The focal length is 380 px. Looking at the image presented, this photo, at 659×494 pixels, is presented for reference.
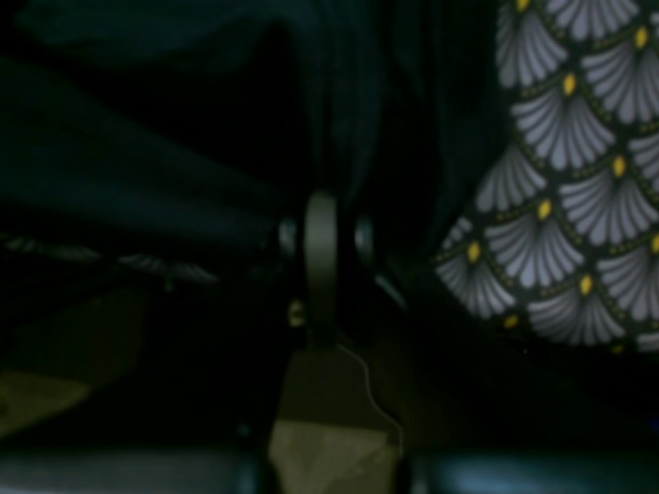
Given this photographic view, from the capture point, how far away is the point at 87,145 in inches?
4.66

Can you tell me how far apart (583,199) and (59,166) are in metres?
0.165

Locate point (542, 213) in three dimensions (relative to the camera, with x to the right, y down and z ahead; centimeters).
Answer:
(6.9, -1.1, 12.0)

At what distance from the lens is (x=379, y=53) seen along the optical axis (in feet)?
0.366

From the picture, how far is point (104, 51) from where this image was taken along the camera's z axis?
11.5 centimetres

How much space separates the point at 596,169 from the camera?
0.119 m

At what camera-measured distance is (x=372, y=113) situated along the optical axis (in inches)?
4.45

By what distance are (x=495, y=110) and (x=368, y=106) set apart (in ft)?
0.133

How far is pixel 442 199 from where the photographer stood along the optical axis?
11.5 cm

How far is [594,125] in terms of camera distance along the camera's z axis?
117 mm

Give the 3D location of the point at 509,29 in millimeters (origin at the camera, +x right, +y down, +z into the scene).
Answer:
(56, -68, 116)

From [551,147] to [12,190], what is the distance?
0.167 metres

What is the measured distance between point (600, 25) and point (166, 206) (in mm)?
146

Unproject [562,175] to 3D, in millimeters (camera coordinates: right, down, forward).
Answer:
(75, -23, 119)

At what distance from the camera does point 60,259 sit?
4.79 inches

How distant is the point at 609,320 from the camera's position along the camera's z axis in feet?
0.401

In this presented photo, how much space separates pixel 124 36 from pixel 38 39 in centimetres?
2.7

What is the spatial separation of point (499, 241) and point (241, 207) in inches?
3.29
